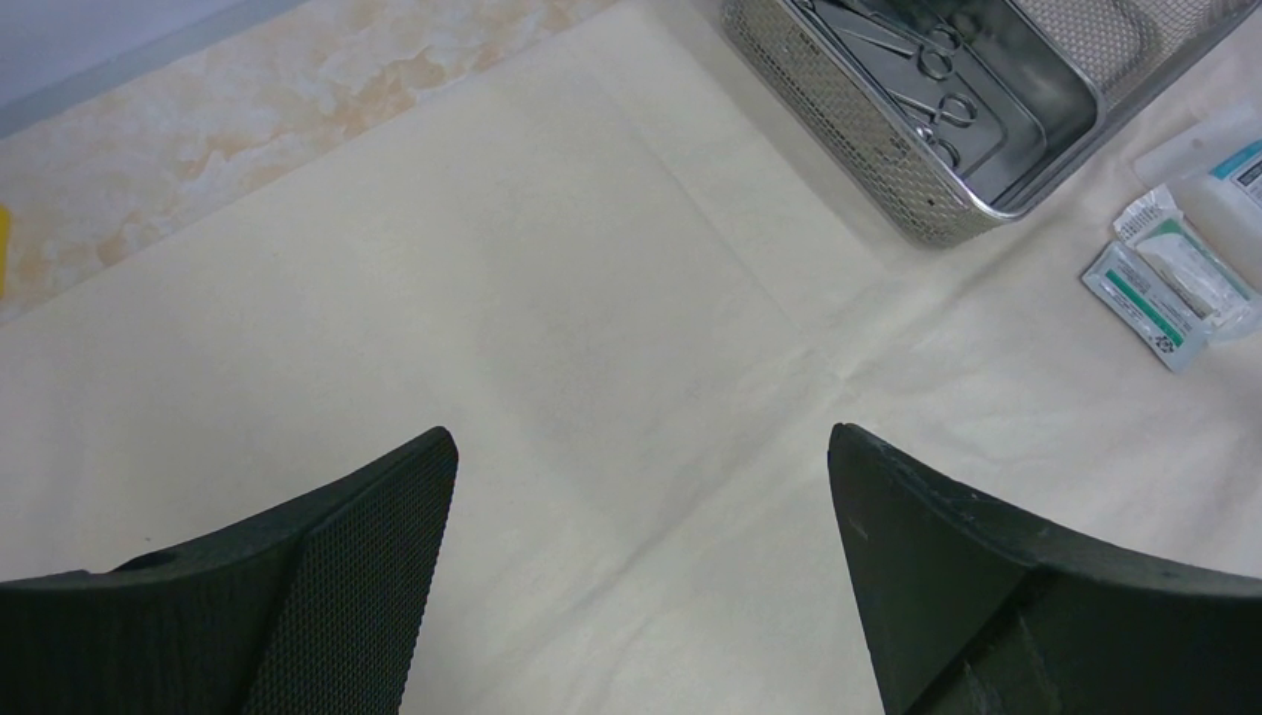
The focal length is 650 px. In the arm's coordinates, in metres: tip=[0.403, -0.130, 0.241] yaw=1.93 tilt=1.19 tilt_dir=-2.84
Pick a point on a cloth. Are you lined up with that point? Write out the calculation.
Cloth: pixel (581, 271)
Spot straight below the gripper: (586, 514)
Error right in the image ≈ -0.009 m
Error up in the image ≈ 0.142 m
Image right, in the arm's axes = (cos(yaw), sin(yaw)) = (cos(1.93), sin(1.93)) = (-0.352, 0.936)
Image up, in the arm's axes = (-sin(yaw), cos(yaw)) = (-0.936, -0.352)
Move = error right × image right + error up × image up = -0.009 × (-0.352, 0.936) + 0.142 × (-0.936, -0.352) = (-0.130, -0.058) m
New position = tip + move = (0.403, -0.130) + (-0.130, -0.058) = (0.273, -0.188) m
Length of the move = √((-0.130)² + (-0.058)²) = 0.142 m
Lined up (within 0.02 m)? 0.142 ≥ 0.02, so no
